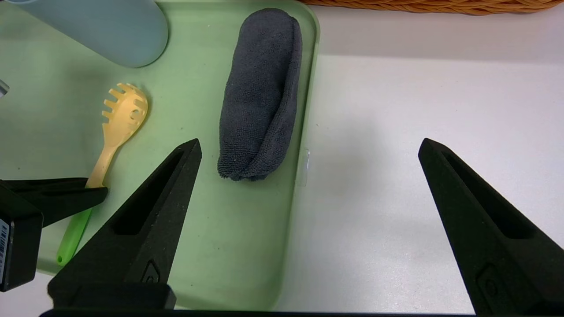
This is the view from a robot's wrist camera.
Input: How far from the camera would you say the teal-grey cup at (101, 27) is in cm? Round it. Reply in plain English.
Output: Approximately 21 centimetres.
Input: How far does the camera sit from point (544, 245) in cm? Round it. Reply in plain English.
Output: About 7 centimetres.
Input: Based on this photo, what's the distance between point (210, 211) and the teal-grey cup at (101, 27) in cm? Round it. Reply in plain English.
Output: It comes to 16 centimetres.
Input: Camera-to-point (370, 17) range in cm? Round it. Reply in plain English.
Output: The camera is 25 centimetres from point (370, 17).
